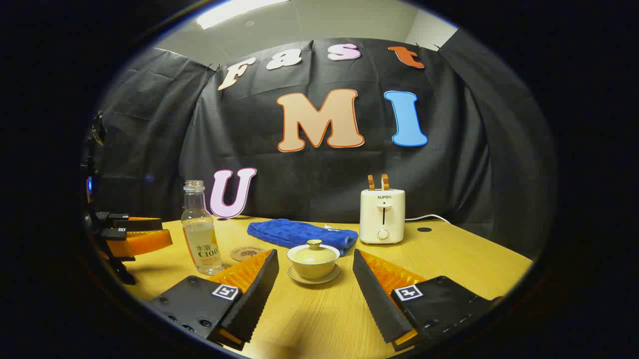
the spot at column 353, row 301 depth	17.9 cm.
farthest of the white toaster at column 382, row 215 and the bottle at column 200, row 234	The white toaster.
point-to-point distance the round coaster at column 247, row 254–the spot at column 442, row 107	102.9 cm.
